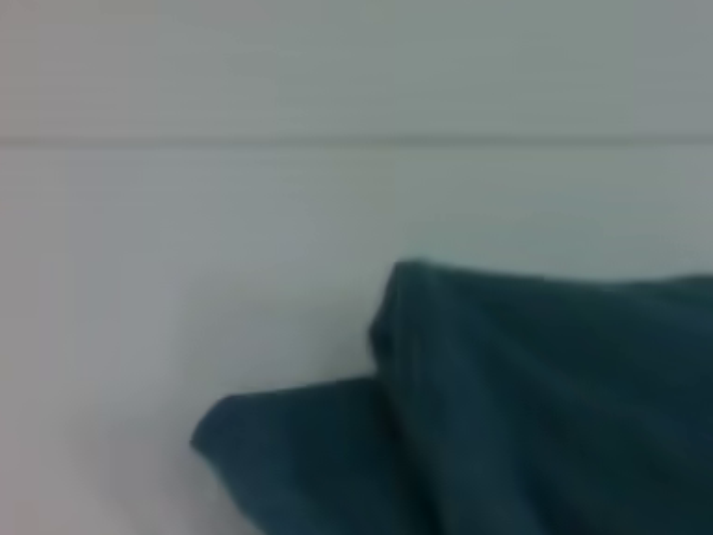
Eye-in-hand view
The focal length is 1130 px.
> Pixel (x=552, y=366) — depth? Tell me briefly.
It's roughly 26.7 centimetres from the lens.
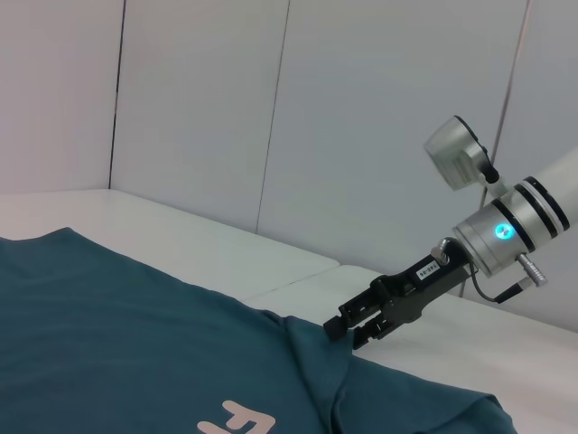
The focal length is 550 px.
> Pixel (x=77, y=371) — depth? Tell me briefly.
It's roughly 46.2 centimetres from the lens.
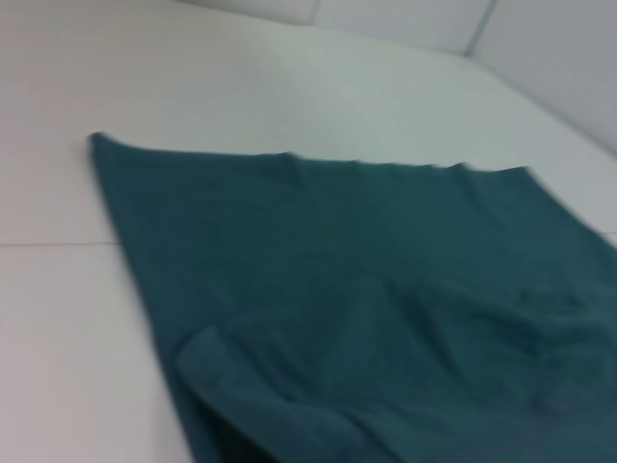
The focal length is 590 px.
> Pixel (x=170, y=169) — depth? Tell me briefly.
It's roughly 47.9 centimetres from the lens.
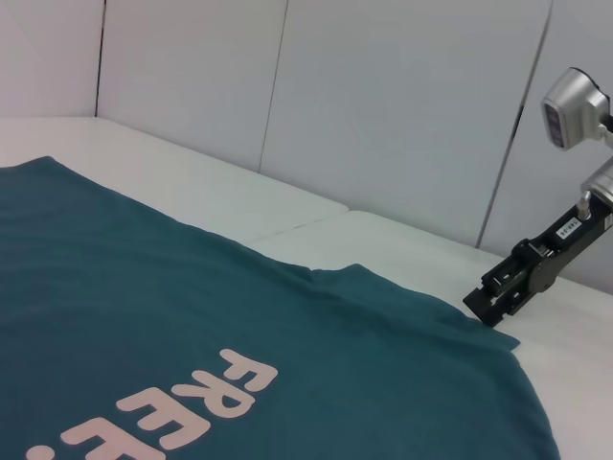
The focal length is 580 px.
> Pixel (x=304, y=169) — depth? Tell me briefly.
It's roughly 97.3 centimetres from the lens.
